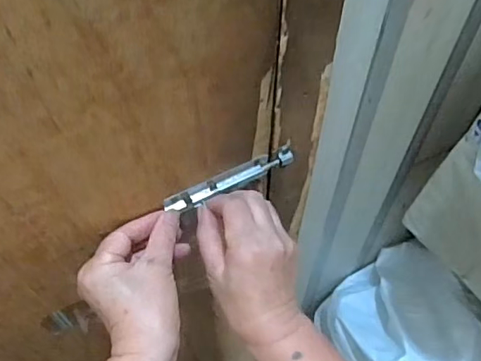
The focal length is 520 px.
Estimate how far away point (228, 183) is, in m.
0.43
